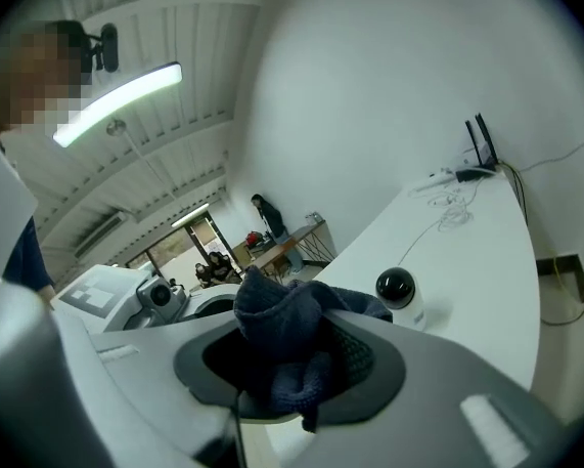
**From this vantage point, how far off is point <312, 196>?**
The distance between the lens and point <312, 196> is 64.8 inches.

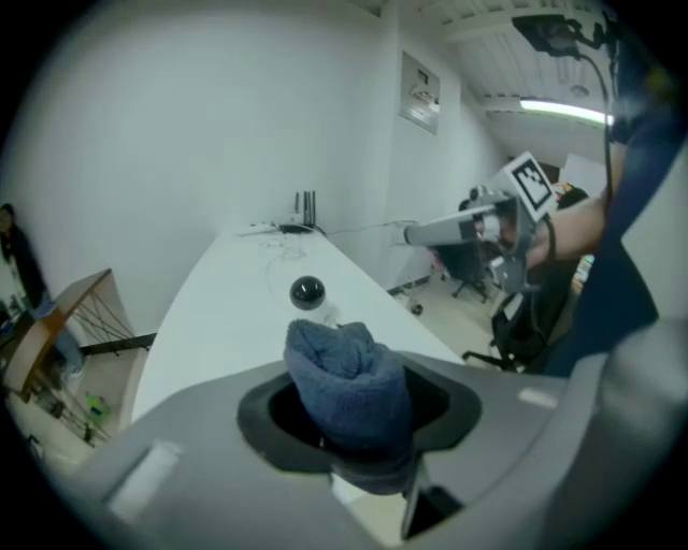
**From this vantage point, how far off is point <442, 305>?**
The distance between the lens and point <442, 305> is 63.9 inches.

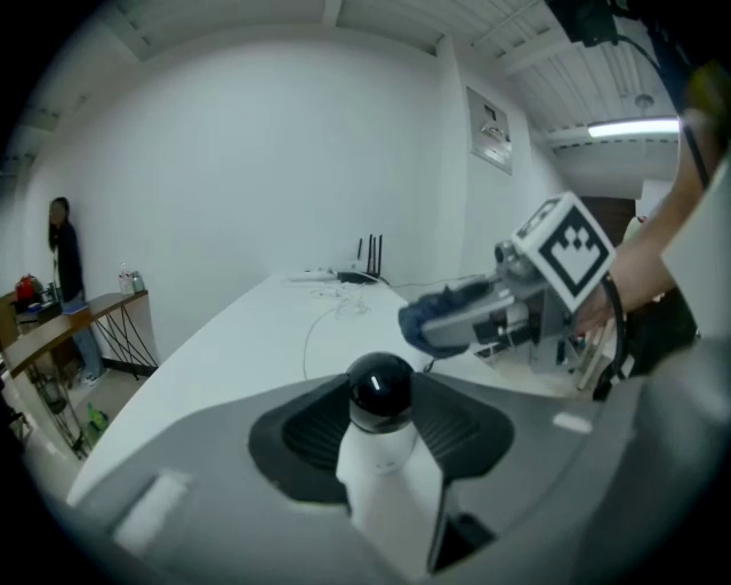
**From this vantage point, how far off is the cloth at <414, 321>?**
The distance between the lens and the cloth at <414, 321> is 6.8 inches.

